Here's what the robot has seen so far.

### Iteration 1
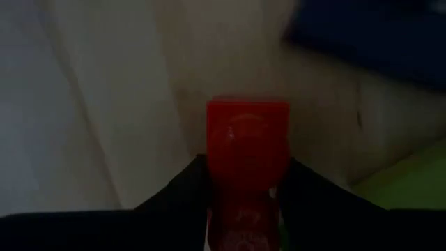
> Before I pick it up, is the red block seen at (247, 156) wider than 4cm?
no

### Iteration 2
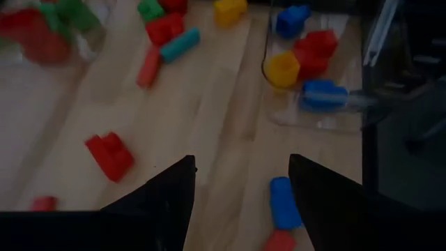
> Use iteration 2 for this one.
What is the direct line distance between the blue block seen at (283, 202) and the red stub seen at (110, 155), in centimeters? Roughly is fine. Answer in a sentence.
distance from the blue block seen at (283, 202) to the red stub seen at (110, 155) is roughly 23cm
